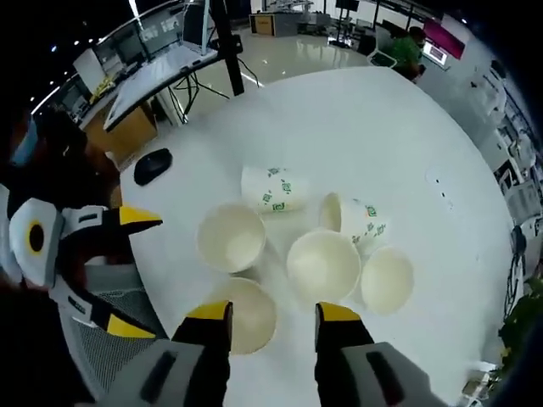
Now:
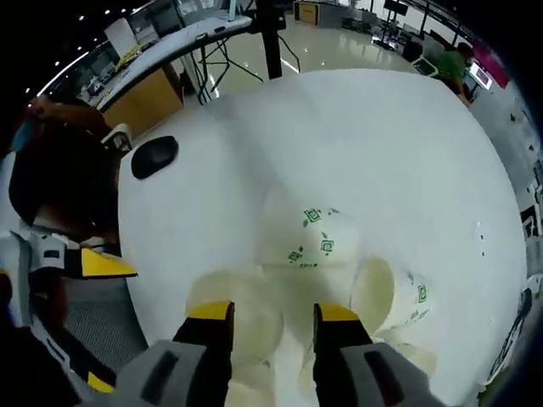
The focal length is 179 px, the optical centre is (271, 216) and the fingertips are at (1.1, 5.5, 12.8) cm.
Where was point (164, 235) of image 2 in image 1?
[168, 222]
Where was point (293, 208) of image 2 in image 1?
[261, 168]
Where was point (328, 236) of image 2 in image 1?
[285, 180]
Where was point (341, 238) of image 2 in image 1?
[295, 182]
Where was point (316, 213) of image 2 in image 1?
[275, 169]
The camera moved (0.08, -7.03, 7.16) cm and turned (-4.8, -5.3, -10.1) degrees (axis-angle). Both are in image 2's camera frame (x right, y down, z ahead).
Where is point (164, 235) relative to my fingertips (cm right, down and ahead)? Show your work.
Match in image 1: (168, 222)
Lens distortion: too large to triangulate
Estimated depth ≈ 21.1 cm
Right of the camera ≈ -14.7 cm
Down from the camera ≈ 2.6 cm
Offset = (right, down, depth) − fingertips = (-14.7, 2.6, 21.1) − (1.1, 5.5, 12.8) = (-15.8, -2.9, 8.3) cm
Between the fingers? no
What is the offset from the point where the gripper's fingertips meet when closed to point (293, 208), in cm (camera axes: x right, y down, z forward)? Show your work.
Match in image 1: (261, 168)
Lens distortion: small
Corrected for the turn = (261, 168) rotated by (4.8, 5.3, 10.1) degrees = (288, 152)
Parallax in y = 152 − 208 = -56 px
Pixels from centre = 152 − 216 = -64 px
Depth = (focal length × move down − pixels from centre × move ahead) ÷ parallax = (179 × (-7.03) − (-64) × 7.16) ÷ (-56) = (-1258.37 − (-458.24)) ÷ (-56) = -800.13 ÷ (-56) = 14.3 cm
Right of the camera = (x − centre x) × depth ÷ focal length = (293 − 271) × 14.3 ÷ 179 = 1.8 cm
Down from the camera = (y − centre y) × depth ÷ focal length = (208 − 216) × 14.3 ÷ 179 = -0.6 cm
Offset = (right, down, depth) − fingertips = (1.8, -0.6, 14.3) − (1.1, 5.5, 12.8) = (0.7, -6.1, 1.5) cm
Between the fingers? no
